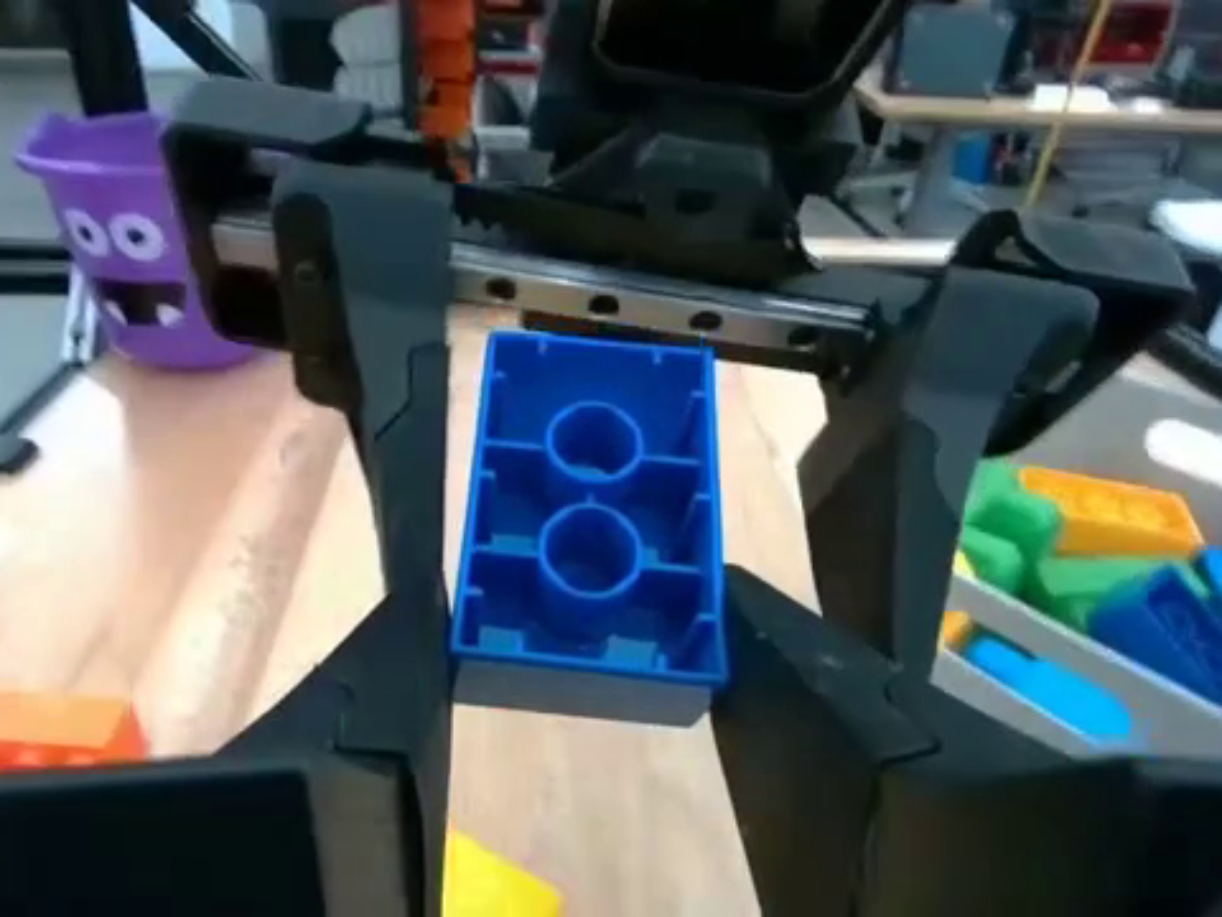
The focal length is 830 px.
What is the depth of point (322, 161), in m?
0.13
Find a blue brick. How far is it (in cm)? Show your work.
Location: (635, 584)
Edges: (468, 515), (719, 538)
Apparent size = √((719 − 468)² + (538 − 515)²) = 252 px
Physical size ≈ 2.9 cm
Depth = focal length × physical size ÷ apparent size = 830 × 2.9 ÷ 252 = 9.6 cm
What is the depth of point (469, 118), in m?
2.37
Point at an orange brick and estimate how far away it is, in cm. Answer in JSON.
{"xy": [1121, 518], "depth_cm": 32.7}
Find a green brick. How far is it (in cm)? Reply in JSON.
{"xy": [991, 551], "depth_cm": 29.0}
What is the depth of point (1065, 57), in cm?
208.3
